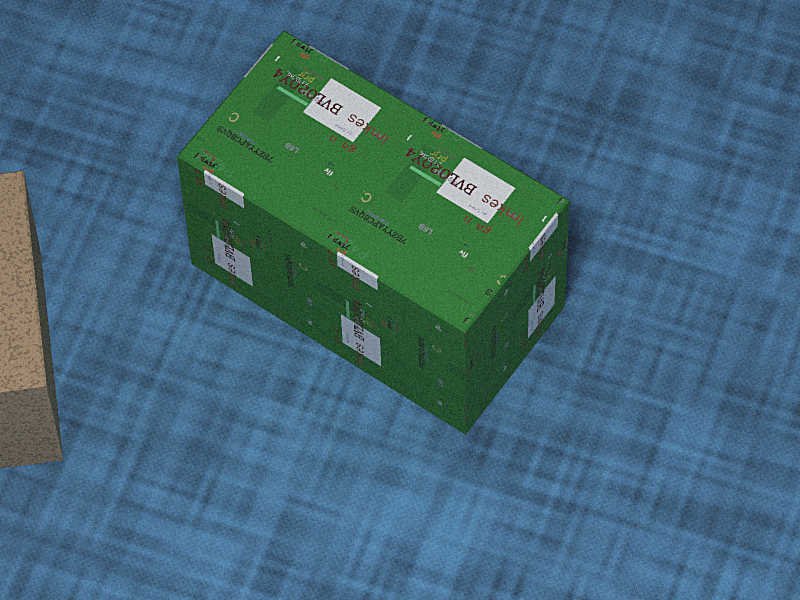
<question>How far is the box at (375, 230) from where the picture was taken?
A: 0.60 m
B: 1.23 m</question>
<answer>B</answer>
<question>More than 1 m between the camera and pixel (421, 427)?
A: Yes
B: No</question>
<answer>A</answer>
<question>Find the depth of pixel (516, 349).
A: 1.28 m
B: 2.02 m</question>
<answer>A</answer>
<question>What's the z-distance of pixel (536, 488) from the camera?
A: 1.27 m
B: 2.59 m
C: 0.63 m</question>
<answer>A</answer>
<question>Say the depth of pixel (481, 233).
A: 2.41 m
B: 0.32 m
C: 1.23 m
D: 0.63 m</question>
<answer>C</answer>
